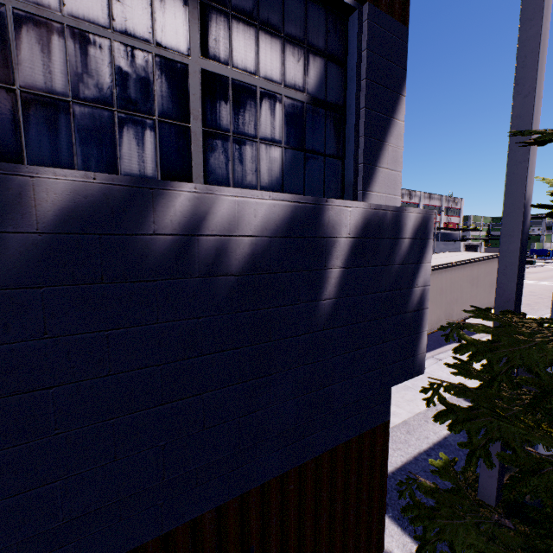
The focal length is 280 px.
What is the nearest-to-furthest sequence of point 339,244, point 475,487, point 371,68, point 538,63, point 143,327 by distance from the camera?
1. point 143,327
2. point 339,244
3. point 371,68
4. point 538,63
5. point 475,487

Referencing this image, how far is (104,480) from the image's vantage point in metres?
1.27

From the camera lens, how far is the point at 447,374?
31.8 feet

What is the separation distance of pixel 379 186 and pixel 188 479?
2526 millimetres

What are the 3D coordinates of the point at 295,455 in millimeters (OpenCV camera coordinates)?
(149, 1378, 2125)

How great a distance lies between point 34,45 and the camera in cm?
125

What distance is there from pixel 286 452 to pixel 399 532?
414 cm

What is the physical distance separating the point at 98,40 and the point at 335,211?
5.07ft

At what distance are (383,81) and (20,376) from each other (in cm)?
293

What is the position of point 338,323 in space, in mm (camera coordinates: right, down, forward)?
(436, 332, 1949)

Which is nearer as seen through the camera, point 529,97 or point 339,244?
point 339,244

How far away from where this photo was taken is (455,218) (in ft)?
207

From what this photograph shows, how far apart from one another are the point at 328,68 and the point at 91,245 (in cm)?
209

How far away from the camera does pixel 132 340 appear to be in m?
1.28

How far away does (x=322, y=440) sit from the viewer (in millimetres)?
2260

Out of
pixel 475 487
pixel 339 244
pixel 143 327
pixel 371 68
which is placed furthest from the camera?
pixel 475 487

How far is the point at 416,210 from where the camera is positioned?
7.50ft

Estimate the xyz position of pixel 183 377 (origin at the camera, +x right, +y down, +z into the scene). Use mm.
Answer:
(-475, 515, 1415)

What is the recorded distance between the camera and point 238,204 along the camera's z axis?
58.2 inches

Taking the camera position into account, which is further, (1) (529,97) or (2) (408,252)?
(1) (529,97)

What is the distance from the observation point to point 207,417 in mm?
1506

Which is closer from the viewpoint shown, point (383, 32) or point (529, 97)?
point (383, 32)

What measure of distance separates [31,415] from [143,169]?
1.24 meters
